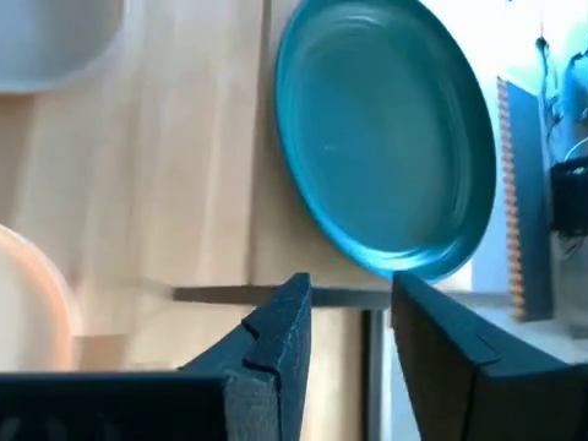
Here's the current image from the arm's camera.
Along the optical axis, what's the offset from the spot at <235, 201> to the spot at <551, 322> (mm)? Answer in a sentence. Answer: The spot at <551, 322> is farther by 2021 mm.
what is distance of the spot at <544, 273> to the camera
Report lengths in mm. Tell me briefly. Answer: Depth: 2404 mm.
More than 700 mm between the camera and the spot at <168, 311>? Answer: No.
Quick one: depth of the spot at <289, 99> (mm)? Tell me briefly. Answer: About 218 mm.
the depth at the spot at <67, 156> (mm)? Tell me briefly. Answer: Maybe 307 mm.
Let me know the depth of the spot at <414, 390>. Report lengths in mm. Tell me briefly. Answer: Looks like 85 mm.
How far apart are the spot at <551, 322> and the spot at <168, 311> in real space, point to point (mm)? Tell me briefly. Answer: Looks like 2756 mm.
